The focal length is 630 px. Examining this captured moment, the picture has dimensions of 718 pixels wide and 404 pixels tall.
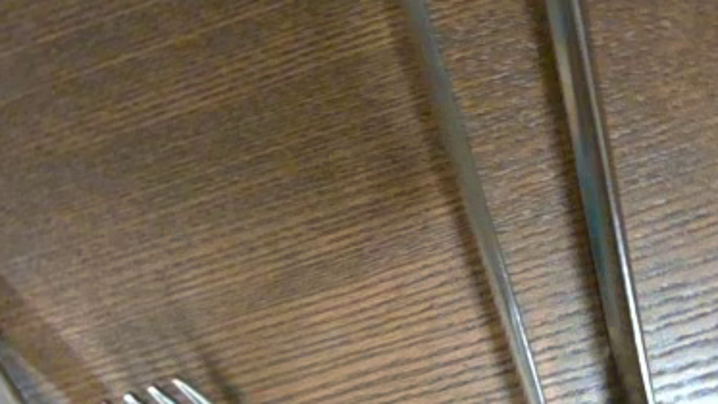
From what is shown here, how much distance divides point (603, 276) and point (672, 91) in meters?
0.044

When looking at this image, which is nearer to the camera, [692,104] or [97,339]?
[692,104]

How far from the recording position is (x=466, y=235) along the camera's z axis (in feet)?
0.467

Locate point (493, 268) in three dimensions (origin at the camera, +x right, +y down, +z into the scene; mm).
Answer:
(31, 15, 143)

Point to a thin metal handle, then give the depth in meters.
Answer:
[461,158], 0.140 meters

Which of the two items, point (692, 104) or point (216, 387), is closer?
point (692, 104)

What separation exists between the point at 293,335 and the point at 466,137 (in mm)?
62

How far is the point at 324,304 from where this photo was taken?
0.148 metres

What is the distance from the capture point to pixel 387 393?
14.9 centimetres

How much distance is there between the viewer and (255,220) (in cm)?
14.8

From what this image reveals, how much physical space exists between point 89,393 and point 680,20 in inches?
6.44

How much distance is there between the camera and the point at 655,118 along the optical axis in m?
0.134

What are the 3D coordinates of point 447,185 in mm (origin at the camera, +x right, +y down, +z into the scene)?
(20, -4, 141)

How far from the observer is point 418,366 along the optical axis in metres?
0.148

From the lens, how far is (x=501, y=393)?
0.146 m

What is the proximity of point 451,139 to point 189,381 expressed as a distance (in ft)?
0.281

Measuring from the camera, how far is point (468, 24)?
136 millimetres
